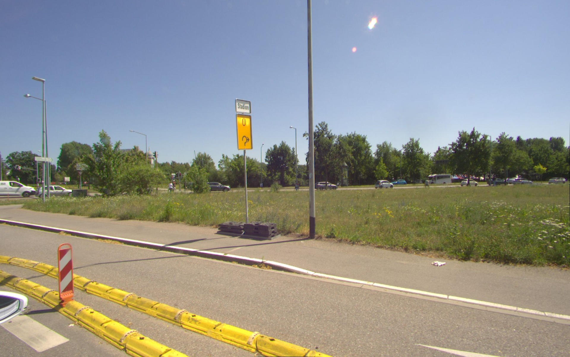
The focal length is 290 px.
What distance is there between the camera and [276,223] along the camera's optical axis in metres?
8.03

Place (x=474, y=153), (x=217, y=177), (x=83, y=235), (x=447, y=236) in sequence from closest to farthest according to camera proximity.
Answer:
(x=447, y=236), (x=83, y=235), (x=474, y=153), (x=217, y=177)

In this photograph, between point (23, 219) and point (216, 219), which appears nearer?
point (216, 219)

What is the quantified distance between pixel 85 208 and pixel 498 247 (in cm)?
1598

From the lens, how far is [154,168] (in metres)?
29.5

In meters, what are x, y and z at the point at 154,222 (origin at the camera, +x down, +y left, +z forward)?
(1.33, 4.73, 10.56)

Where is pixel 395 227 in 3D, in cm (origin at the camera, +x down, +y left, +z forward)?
(111, -290, 769)

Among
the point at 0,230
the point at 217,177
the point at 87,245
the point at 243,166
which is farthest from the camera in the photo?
the point at 217,177

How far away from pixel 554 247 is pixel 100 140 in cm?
2893

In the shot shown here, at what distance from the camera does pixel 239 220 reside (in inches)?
395

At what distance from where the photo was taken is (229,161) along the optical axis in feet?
232

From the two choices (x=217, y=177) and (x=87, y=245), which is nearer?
(x=87, y=245)

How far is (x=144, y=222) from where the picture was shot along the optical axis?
34.6ft

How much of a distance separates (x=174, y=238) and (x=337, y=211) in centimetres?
767

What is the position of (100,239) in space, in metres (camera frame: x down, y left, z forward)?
(1.53, 5.27, 8.31)

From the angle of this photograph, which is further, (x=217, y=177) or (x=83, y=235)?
(x=217, y=177)

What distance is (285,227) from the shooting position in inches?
316

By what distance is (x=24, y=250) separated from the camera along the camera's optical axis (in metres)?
6.97

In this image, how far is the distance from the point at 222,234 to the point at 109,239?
10.2 feet

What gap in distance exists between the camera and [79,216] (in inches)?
512

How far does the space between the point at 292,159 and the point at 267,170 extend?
22.2 ft

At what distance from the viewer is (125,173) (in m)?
26.5

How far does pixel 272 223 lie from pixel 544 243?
5.67 meters
